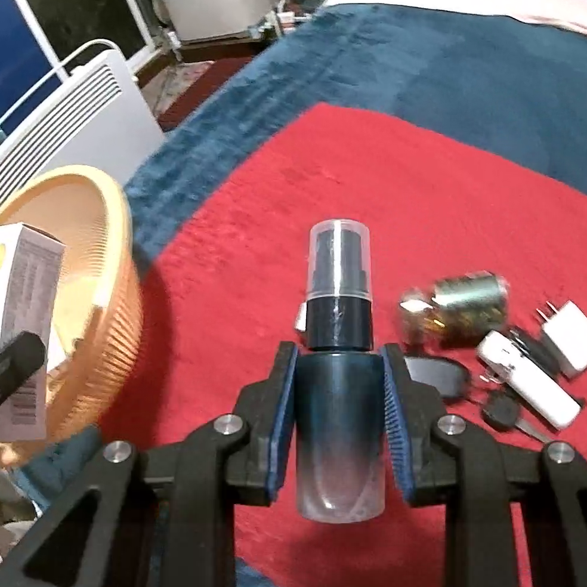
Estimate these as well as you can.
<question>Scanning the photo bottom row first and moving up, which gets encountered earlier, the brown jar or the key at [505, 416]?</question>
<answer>the key</answer>
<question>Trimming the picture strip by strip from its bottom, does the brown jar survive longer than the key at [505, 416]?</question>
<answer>yes</answer>
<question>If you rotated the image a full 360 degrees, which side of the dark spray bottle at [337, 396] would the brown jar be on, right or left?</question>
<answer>right</answer>
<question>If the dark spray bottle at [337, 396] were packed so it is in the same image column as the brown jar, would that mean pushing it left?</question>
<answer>no</answer>
